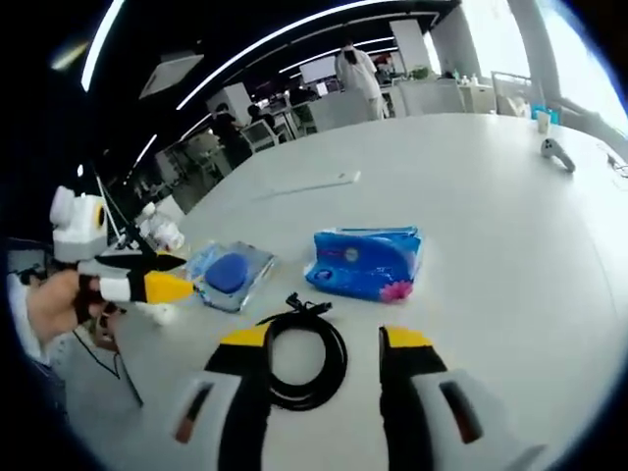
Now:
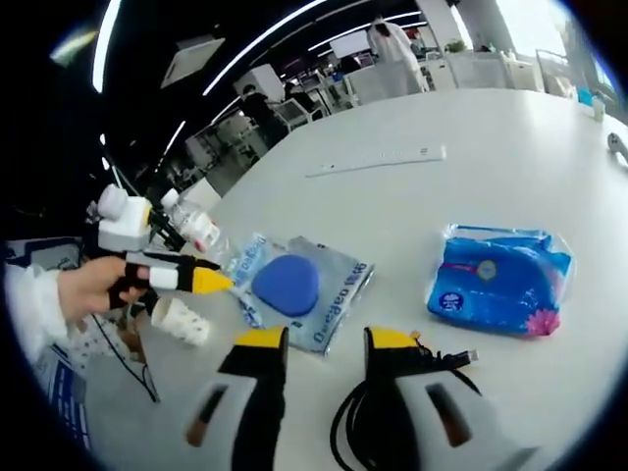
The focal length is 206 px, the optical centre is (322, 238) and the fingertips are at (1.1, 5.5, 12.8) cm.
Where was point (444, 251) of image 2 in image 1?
[315, 242]
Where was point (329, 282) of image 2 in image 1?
[251, 268]
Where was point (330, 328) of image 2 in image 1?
[246, 295]
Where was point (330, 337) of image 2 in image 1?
[244, 300]
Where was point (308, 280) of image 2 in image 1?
[240, 268]
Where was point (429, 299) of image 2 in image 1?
[307, 274]
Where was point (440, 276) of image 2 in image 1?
[319, 260]
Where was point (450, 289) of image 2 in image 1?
[324, 268]
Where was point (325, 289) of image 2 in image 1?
[248, 273]
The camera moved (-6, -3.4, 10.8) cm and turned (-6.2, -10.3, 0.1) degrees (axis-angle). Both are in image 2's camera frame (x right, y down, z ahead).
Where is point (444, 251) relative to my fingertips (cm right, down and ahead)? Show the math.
In image 1: (315, 242)
Lens distortion: too large to triangulate
Depth ≈ 14.3 cm
Right of the camera ≈ 9.7 cm
Down from the camera ≈ 1.1 cm
Offset = (right, down, depth) - fingertips = (9.7, 1.1, 14.3) - (1.1, 5.5, 12.8) = (8.6, -4.4, 1.5) cm
Between the fingers? no
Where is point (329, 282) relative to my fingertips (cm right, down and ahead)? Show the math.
In image 1: (251, 268)
Lens distortion: too large to triangulate
Depth ≈ 21.8 cm
Right of the camera = (x - centre x) × depth / focal length = (329 - 322) × 21.8 / 206 = 0.7 cm
Down from the camera = (y - centre y) × depth / focal length = (282 - 238) × 21.8 / 206 = 4.7 cm
Offset = (right, down, depth) - fingertips = (0.7, 4.7, 21.8) - (1.1, 5.5, 12.8) = (-0.4, -0.8, 9.0) cm
Between the fingers? no
